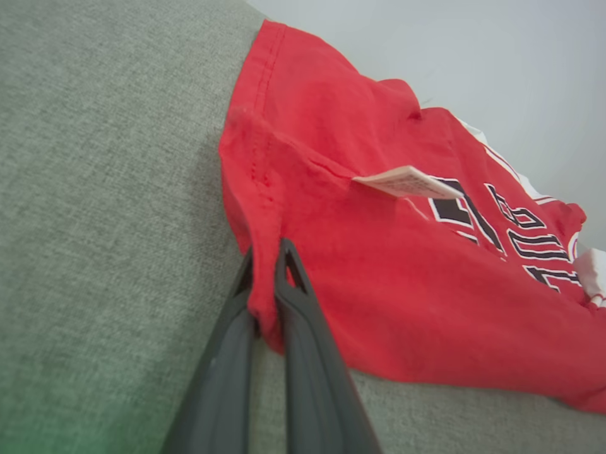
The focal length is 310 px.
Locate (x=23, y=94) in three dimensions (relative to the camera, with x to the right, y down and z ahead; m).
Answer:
(-0.090, -0.044, 0.088)

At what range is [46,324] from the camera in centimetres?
6.4

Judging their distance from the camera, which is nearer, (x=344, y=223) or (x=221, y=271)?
(x=221, y=271)

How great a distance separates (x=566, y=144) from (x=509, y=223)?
51.8 cm

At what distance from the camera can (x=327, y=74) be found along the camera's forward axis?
7.35 inches

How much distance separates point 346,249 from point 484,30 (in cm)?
52.8

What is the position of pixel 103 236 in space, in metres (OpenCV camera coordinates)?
(-0.057, 0.003, 0.081)

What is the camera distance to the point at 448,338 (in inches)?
4.97

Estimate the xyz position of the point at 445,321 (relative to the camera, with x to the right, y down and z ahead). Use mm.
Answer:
(57, 39, 129)

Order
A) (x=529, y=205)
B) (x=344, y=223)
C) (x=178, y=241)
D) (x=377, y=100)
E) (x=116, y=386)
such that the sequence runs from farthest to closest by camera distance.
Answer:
1. (x=529, y=205)
2. (x=377, y=100)
3. (x=344, y=223)
4. (x=178, y=241)
5. (x=116, y=386)

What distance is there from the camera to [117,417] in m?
0.06

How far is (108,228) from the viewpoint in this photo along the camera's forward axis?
83 mm

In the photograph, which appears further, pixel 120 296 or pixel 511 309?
pixel 511 309

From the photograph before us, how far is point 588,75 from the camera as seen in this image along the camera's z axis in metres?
0.53

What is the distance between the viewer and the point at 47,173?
0.08 meters

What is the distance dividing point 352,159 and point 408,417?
111 mm

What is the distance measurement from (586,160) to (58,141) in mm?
829

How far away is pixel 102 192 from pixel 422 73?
0.55 metres

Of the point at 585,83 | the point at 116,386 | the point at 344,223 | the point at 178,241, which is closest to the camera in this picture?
the point at 116,386

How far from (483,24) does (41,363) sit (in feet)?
2.02

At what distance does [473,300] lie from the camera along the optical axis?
14.3 centimetres

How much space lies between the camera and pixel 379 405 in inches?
4.17

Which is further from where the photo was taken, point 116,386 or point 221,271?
point 221,271
